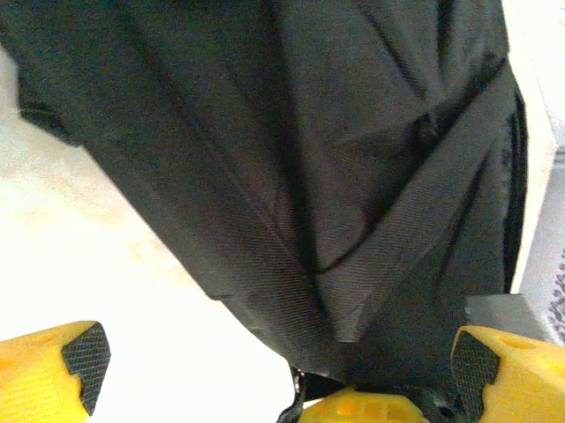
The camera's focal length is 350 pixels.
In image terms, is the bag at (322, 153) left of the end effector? no
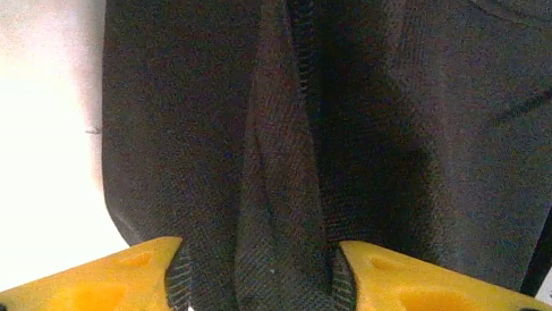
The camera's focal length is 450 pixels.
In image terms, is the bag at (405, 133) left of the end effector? no
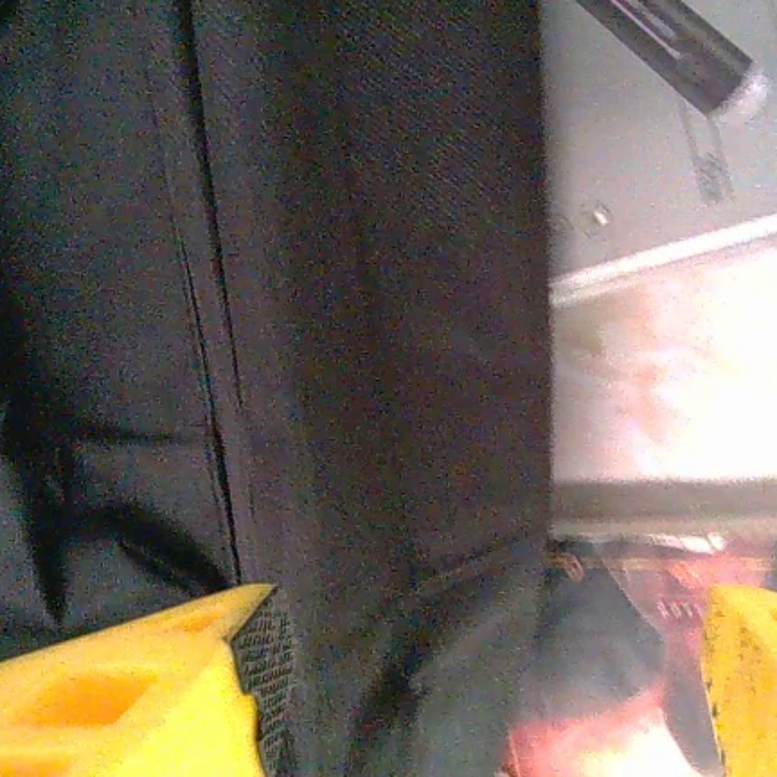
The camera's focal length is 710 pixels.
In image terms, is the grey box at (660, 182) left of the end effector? no
